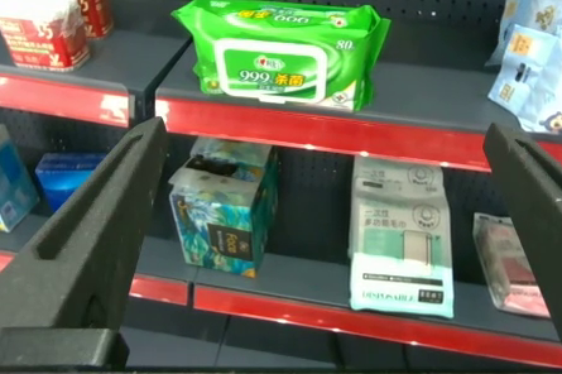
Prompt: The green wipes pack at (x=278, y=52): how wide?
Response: Approx. 10.5 centimetres.

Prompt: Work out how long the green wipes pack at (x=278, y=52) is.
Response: Approx. 18.9 centimetres.

